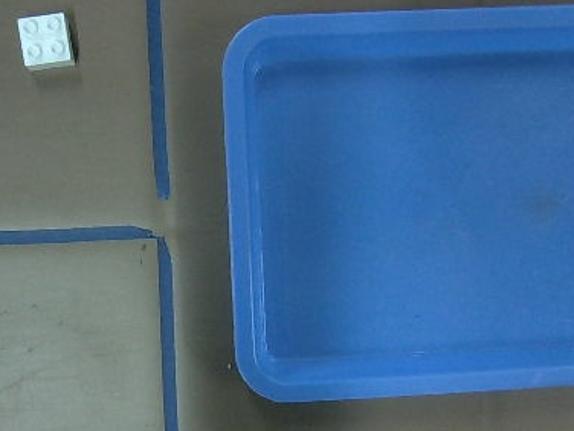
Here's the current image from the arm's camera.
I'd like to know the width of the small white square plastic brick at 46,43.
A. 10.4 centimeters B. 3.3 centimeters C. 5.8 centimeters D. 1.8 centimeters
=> B
